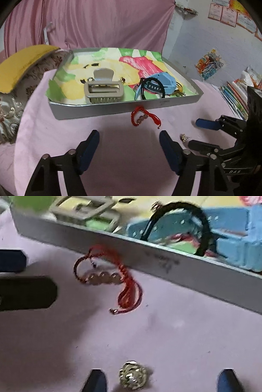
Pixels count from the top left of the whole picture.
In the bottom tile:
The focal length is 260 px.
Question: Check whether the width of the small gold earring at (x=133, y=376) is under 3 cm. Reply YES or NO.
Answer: YES

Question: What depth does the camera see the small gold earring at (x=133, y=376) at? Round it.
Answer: That's 13 cm.

